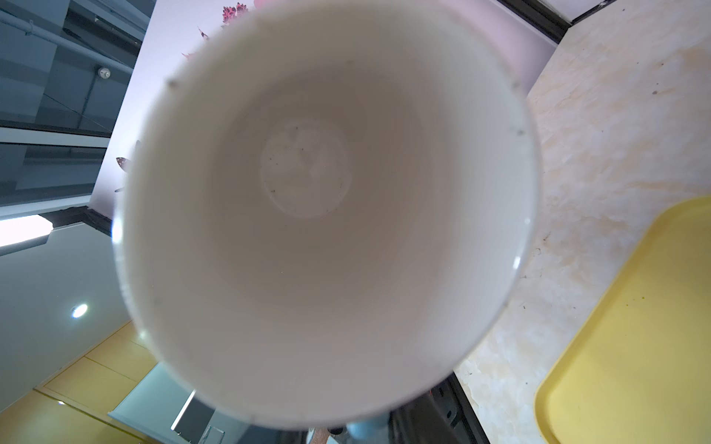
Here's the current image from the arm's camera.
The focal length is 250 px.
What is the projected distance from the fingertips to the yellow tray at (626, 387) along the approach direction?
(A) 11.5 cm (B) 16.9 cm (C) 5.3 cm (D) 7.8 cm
(D)

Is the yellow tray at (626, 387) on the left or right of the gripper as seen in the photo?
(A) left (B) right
(B)

